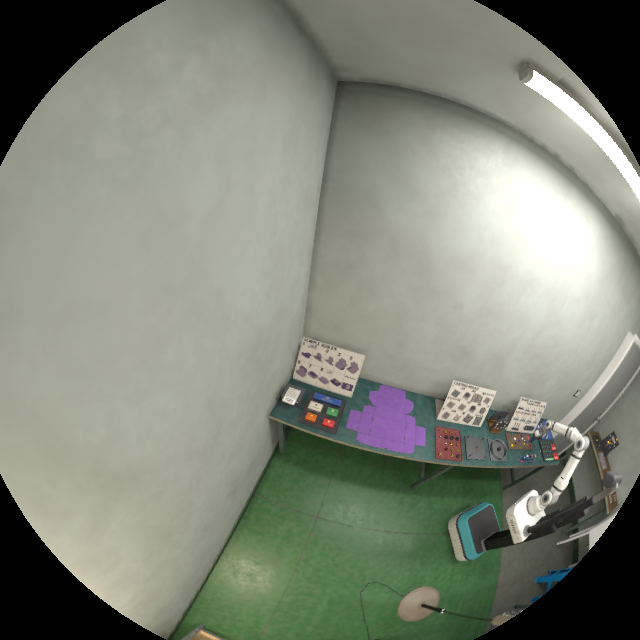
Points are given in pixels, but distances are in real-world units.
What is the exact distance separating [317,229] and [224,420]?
3.274 ft

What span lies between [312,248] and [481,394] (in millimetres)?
1508

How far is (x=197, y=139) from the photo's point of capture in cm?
24.9

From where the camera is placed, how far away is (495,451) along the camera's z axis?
95.9cm

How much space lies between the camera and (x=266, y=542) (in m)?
0.937

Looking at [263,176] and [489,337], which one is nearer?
[263,176]

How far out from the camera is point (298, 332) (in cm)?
134.8

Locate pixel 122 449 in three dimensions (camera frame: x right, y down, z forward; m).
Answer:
(-0.405, 0.266, 0.244)

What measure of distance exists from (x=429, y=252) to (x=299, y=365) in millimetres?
1054

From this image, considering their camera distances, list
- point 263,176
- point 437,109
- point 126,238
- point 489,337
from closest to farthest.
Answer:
point 126,238 < point 263,176 < point 437,109 < point 489,337

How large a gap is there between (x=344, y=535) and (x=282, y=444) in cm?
95.0

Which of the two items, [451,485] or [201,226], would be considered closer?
[201,226]

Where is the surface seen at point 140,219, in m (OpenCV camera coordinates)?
(-0.284, -0.159, 0.227)

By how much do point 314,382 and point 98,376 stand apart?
127.6cm

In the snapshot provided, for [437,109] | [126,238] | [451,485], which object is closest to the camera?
[126,238]

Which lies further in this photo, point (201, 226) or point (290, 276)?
point (290, 276)

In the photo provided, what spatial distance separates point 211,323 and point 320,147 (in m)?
0.881

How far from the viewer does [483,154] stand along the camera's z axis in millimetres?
579

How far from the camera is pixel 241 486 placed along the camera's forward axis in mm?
981

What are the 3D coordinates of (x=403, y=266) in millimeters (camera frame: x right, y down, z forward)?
(433, -277, 1028)

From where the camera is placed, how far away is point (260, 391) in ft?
3.179

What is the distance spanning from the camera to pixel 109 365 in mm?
228

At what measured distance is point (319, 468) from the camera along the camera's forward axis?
5.114 feet
